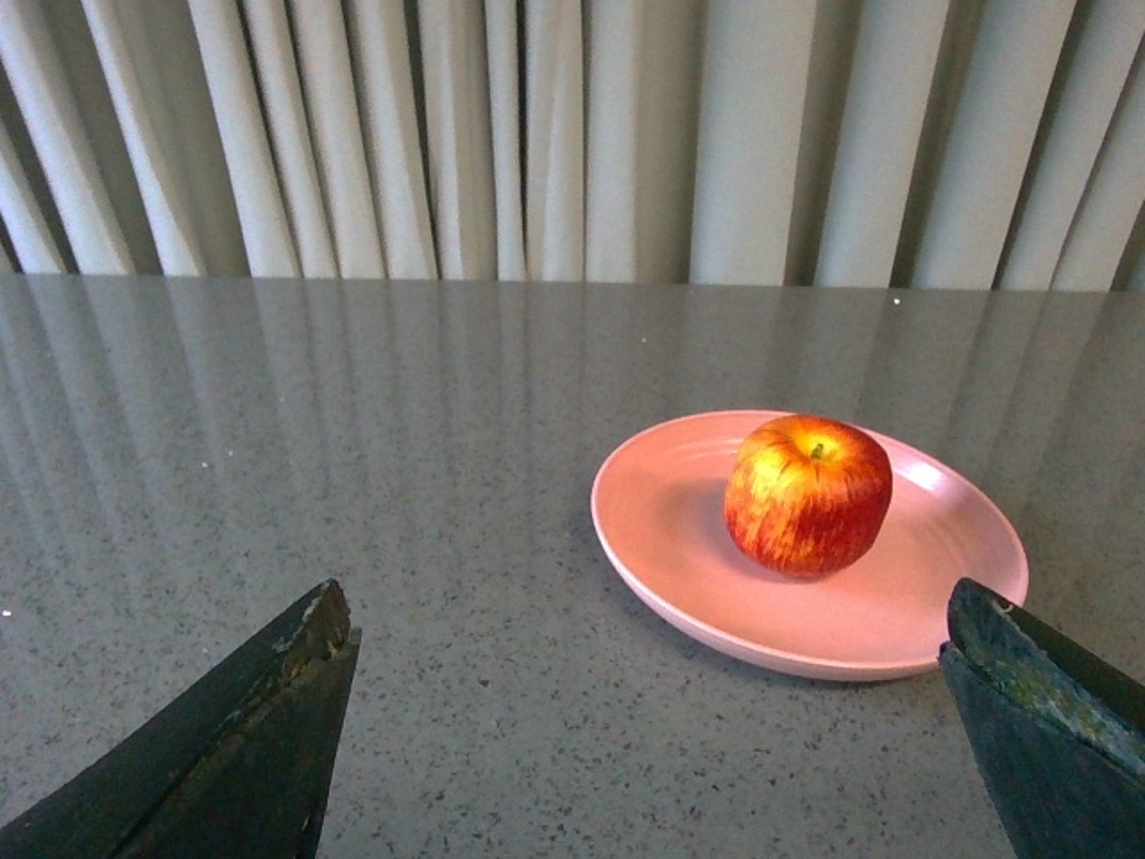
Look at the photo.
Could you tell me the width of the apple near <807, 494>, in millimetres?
That'd be about 66 millimetres.

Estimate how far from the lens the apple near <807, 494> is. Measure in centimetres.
The apple near <807, 494> sits about 29.2 centimetres away.

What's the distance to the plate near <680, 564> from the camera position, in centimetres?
Roughly 33.8 centimetres from the viewpoint.

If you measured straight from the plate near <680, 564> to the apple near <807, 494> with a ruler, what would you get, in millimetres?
Around 74 millimetres, point to point.

